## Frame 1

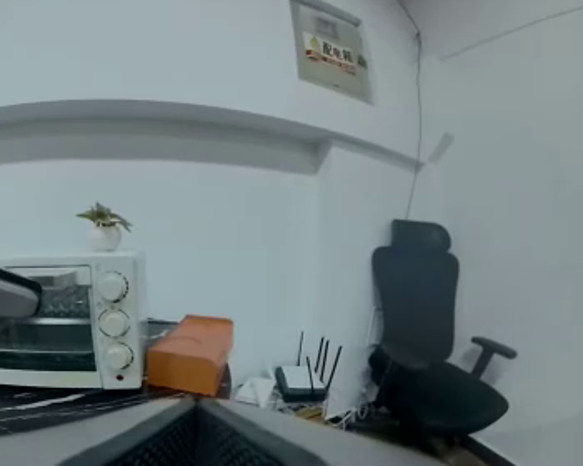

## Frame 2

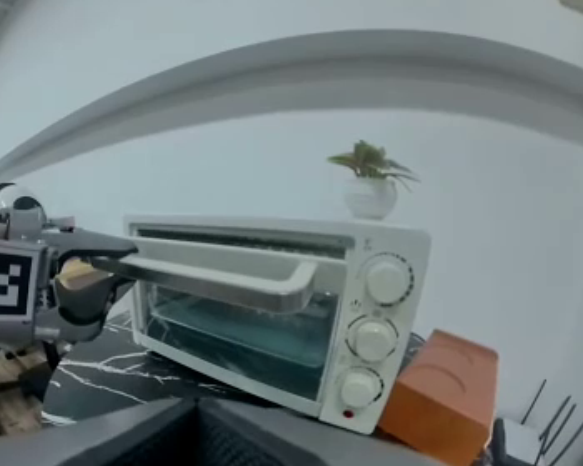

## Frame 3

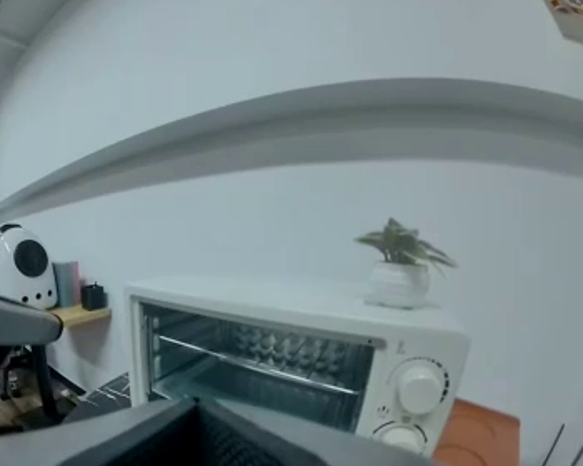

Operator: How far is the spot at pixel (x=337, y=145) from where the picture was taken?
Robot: 31.4 in
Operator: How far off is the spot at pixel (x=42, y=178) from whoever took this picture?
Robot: 39.2 in
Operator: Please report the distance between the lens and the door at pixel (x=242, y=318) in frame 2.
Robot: 13.2 in
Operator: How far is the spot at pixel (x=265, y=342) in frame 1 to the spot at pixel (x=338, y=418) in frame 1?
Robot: 25.6 in
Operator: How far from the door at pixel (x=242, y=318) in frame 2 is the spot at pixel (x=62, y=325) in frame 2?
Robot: 9.4 in
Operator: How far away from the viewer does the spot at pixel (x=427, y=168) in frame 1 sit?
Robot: 57.0 in
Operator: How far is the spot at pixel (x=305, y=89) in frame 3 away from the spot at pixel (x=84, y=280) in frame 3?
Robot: 53.7 in
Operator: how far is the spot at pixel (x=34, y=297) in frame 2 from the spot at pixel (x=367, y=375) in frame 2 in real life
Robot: 12.6 in
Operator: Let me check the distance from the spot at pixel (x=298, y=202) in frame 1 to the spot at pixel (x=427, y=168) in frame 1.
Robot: 32.1 in
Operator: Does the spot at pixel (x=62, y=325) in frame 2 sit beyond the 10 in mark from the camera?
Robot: no
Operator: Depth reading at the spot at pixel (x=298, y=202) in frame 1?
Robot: 46.4 in
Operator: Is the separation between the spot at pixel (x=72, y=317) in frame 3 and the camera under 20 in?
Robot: no
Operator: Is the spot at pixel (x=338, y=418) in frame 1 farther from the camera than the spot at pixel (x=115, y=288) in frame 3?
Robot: yes
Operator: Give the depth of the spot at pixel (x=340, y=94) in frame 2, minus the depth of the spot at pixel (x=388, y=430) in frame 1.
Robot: -16.5 in
